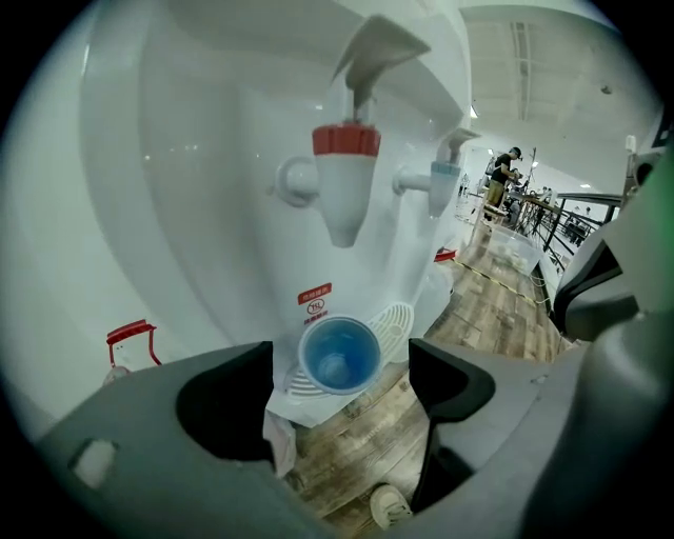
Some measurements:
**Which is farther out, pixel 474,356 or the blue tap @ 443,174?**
blue tap @ 443,174

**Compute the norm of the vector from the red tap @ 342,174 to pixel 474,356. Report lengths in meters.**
0.104

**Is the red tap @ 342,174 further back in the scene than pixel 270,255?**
no

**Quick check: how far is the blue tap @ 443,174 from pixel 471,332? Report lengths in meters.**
0.977

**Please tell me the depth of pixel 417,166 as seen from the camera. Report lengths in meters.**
0.132

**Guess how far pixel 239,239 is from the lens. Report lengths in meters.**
0.071

